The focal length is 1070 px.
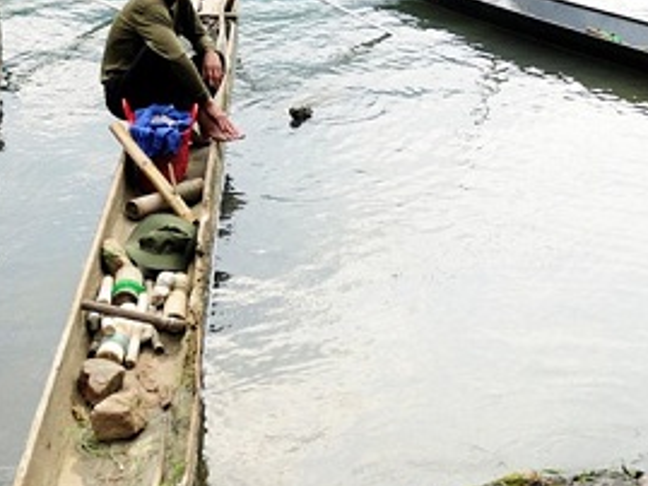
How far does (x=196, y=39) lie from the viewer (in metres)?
8.66

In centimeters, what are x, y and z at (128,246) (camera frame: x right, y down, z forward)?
(-118, 3, 674)

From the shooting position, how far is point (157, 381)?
5.48 meters

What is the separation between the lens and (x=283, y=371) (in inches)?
253

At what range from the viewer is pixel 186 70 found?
7812 mm

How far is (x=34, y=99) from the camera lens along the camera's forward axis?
10.8m

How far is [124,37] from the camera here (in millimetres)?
8103

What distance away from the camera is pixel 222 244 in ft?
26.4

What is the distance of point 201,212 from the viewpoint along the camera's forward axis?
7.13 metres

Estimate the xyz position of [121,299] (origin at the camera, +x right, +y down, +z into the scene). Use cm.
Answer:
(-110, 32, 609)

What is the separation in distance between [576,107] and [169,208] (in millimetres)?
4937

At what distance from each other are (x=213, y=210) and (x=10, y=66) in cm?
543

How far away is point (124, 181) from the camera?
7371 millimetres

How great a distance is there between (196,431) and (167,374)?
68 cm

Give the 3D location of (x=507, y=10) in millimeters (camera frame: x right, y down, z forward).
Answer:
(2093, -2640, 12032)
